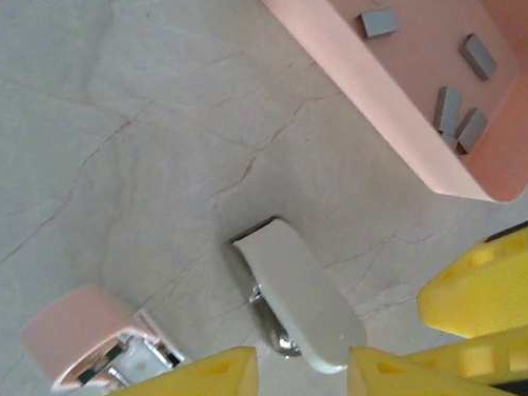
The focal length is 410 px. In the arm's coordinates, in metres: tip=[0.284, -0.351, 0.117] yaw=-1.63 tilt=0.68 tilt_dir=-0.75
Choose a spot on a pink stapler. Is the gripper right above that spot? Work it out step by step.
Pink stapler: at (78, 335)
Spot straight below the gripper: (199, 305)
Error right in the image ≈ -0.046 m
Error up in the image ≈ 0.007 m (measured parallel to the ground, though from here the point appears below the landing spot)
Image right, in the arm's axes = (cos(yaw), sin(yaw)) = (cos(-1.63), sin(-1.63)) = (-0.059, -0.998)
Image up, in the arm's axes = (-sin(yaw), cos(yaw)) = (0.998, -0.059)
Move = error right · image right + error up · image up = -0.046 · (-0.059, -0.998) + 0.007 · (0.998, -0.059) = (0.010, 0.045) m
Goal = tip + move = (0.284, -0.351) + (0.010, 0.045) = (0.294, -0.306) m
Distance to move = √(0.010² + 0.045²) = 0.046 m
Lined up (within 0.02 m)? 0.046 ≥ 0.02, so no
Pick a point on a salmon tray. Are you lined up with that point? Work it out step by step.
Salmon tray: at (339, 53)
Spot straight below the gripper: (199, 305)
Error right in the image ≈ 0.054 m
Error up in the image ≈ 0.109 m
Image right, in the arm's axes = (cos(yaw), sin(yaw)) = (cos(-1.63), sin(-1.63)) = (-0.059, -0.998)
Image up, in the arm's axes = (-sin(yaw), cos(yaw)) = (0.998, -0.059)
Move = error right · image right + error up · image up = 0.054 · (-0.059, -0.998) + 0.109 · (0.998, -0.059) = (0.106, -0.060) m
Goal = tip + move = (0.284, -0.351) + (0.106, -0.060) = (0.390, -0.411) m
Distance to move = √(0.106² + (-0.060)²) = 0.122 m
Lined up (within 0.02 m)? 0.122 ≥ 0.02, so no
